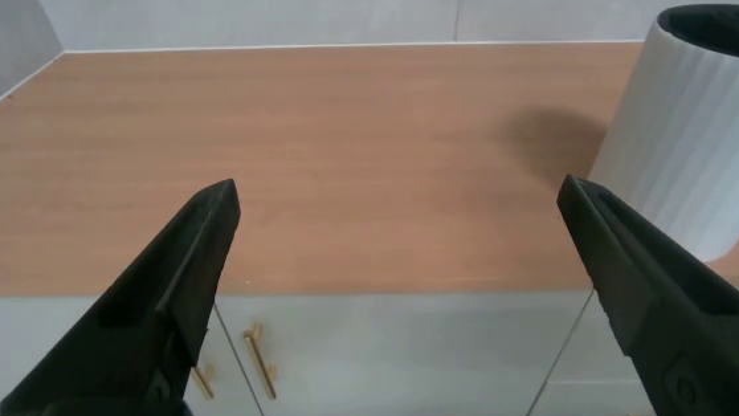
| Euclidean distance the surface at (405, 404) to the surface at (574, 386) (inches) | 10 |
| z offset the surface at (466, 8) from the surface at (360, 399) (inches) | 8 |
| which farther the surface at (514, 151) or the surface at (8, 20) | surface at (8, 20) |
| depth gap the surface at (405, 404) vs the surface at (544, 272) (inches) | 9 |
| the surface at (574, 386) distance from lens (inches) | 23 |
